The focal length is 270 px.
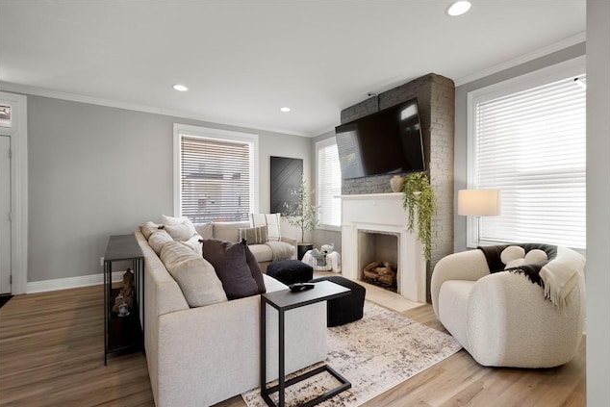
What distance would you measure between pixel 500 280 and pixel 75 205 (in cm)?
491

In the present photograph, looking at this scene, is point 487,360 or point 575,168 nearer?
point 487,360

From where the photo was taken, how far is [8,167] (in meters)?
3.36

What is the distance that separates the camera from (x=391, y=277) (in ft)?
12.3

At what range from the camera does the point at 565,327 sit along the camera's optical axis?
189cm

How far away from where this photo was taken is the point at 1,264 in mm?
3366

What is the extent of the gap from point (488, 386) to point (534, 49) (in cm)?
300

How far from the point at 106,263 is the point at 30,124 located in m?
2.99

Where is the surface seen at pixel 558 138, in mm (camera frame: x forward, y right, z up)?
(2596, 2409, 622)

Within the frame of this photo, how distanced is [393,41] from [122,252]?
116 inches

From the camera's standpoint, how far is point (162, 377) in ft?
4.61

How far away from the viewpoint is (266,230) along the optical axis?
181 inches

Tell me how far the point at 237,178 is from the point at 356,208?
7.73ft

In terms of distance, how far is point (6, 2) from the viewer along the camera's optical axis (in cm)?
198

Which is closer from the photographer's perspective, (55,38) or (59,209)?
(55,38)

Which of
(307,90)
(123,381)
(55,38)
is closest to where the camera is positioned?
(123,381)

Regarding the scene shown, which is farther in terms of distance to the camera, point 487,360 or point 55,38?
point 55,38

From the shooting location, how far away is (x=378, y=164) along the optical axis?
3.78m

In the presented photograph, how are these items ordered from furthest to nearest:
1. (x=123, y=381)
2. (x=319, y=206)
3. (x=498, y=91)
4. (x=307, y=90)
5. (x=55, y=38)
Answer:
1. (x=319, y=206)
2. (x=307, y=90)
3. (x=498, y=91)
4. (x=55, y=38)
5. (x=123, y=381)

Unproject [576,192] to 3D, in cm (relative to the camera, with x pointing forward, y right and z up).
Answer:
(249, 248, 10)

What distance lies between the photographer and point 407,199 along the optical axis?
3253 mm

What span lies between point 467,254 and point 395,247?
52.6 inches

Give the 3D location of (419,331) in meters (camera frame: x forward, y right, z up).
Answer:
(2.49, 1.04, -1.17)
